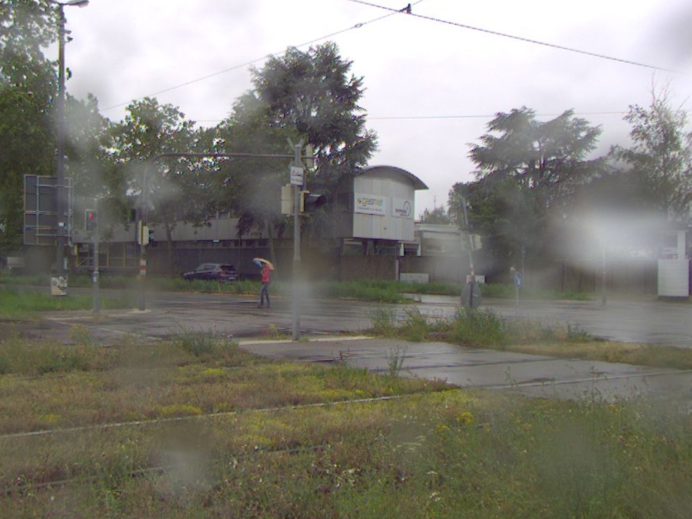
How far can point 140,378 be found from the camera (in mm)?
8663

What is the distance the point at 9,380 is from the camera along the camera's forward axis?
313 inches

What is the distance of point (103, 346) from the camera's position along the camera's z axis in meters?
10.7

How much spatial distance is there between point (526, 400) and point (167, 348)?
18.1 ft

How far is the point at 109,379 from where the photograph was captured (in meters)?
8.44

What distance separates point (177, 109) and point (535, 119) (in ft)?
134

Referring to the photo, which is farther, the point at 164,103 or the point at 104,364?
the point at 164,103

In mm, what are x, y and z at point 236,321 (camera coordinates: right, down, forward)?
(-2615, 1408, 17398)

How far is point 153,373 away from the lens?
8902 millimetres

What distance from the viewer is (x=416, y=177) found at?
67.2 meters

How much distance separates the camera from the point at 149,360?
10.4 metres

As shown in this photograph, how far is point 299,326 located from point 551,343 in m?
4.51

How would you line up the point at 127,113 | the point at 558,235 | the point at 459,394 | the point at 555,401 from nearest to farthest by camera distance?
the point at 555,401 < the point at 459,394 < the point at 127,113 < the point at 558,235

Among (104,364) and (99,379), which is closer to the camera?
(99,379)

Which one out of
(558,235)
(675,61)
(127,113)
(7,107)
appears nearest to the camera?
(675,61)

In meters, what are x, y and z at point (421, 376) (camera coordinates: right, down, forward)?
(0.86, 1.36, 9.25)

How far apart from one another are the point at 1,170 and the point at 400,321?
23.2 metres

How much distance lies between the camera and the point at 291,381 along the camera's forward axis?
8752 mm

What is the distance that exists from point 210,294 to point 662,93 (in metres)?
38.5

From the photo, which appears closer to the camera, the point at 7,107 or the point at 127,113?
the point at 7,107

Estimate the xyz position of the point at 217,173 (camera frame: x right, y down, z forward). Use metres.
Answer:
(-8.85, -5.71, 50.11)

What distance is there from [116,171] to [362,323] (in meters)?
40.8

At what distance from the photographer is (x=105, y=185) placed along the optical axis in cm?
6437
